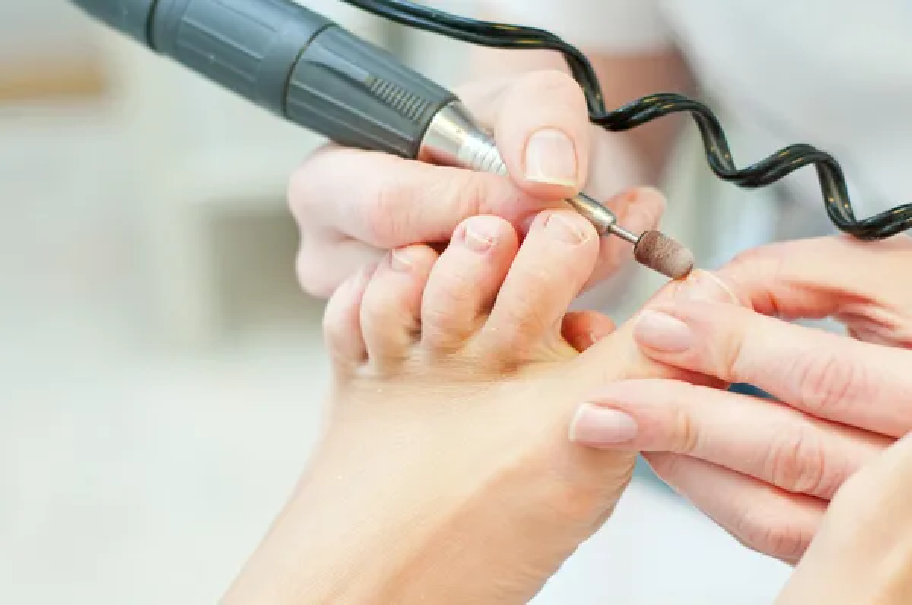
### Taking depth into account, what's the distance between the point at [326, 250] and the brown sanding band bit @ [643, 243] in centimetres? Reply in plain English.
Straight line: 9.9 centimeters.

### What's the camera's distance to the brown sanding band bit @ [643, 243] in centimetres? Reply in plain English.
I'd say 31.6 centimeters.

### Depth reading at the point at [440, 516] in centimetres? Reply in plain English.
Close to 34.0 centimeters.

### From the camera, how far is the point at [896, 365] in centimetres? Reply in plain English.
It's roughly 30.7 centimeters from the lens.

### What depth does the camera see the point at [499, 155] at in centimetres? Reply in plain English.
Close to 32.6 centimeters.

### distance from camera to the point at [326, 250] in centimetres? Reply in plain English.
Around 38.6 centimeters.

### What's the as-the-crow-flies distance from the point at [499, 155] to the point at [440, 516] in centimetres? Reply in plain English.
7.9 centimeters or so.

